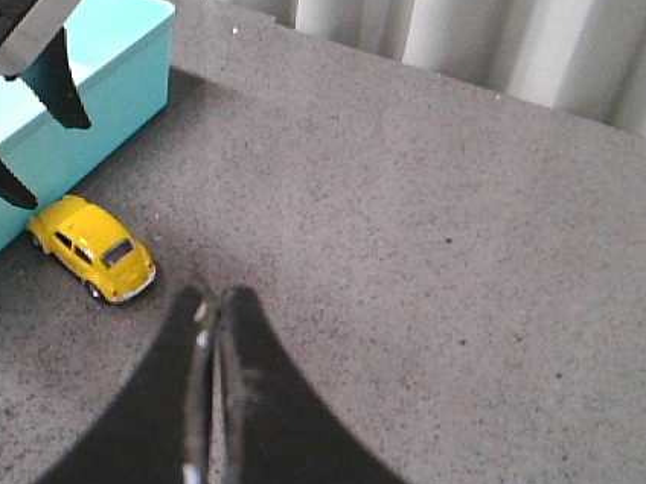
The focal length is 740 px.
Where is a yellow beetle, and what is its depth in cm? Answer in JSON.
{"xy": [75, 230], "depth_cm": 52.5}
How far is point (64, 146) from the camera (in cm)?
56.7
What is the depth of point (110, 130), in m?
0.619
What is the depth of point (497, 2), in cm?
68.9
